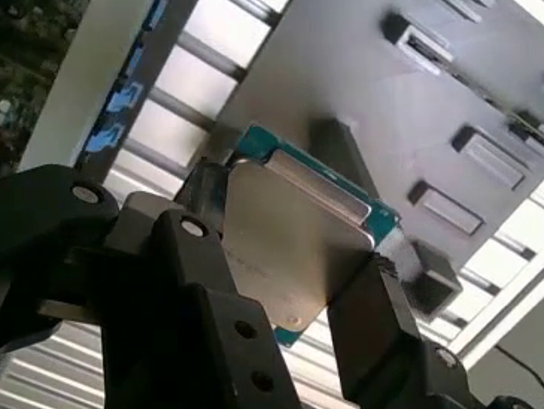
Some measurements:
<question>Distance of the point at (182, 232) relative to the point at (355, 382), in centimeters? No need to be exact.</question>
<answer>5 centimeters</answer>
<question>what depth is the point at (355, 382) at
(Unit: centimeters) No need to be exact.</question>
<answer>13 centimeters</answer>
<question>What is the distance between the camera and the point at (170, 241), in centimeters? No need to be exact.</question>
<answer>10 centimeters</answer>
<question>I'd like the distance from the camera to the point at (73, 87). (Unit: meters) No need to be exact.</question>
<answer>0.21 meters</answer>
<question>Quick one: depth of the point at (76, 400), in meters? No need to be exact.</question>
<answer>0.51 meters</answer>
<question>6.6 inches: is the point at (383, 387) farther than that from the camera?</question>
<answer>no</answer>
